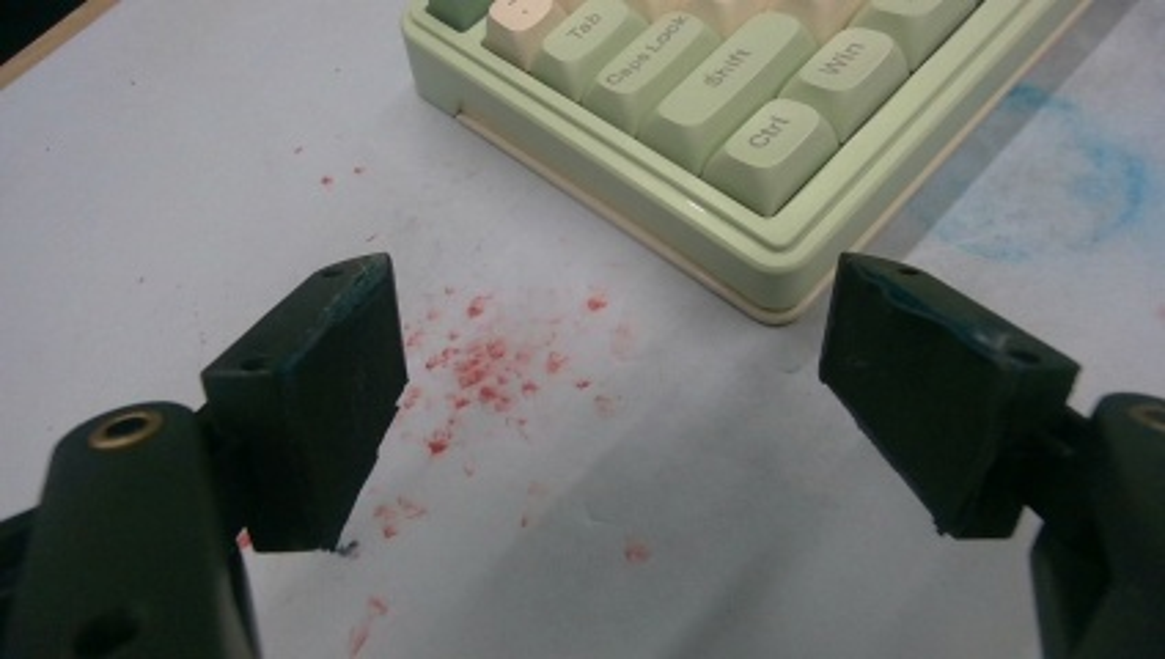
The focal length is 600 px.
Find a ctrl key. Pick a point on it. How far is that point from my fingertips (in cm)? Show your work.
Where the fingertips would meet: at (609, 304), depth ≈ 10.8 cm
Ctrl key: at (781, 144), depth ≈ 11.6 cm
Ahead = object depth − fingertip depth = 11.6 − 10.8 = 0.8 cm
Right of the fingertips ≈ 3.4 cm
Down from the fingertips ≈ -3.2 cm
Distance = √(ahead² + right² + down²) = √(0.8² + 3.4² + (-3.2)²) = 4.7 cm
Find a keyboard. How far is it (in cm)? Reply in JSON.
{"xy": [743, 122], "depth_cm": 12.5}
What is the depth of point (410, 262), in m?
0.169
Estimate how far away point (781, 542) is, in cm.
11.1
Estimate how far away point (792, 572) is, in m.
0.108
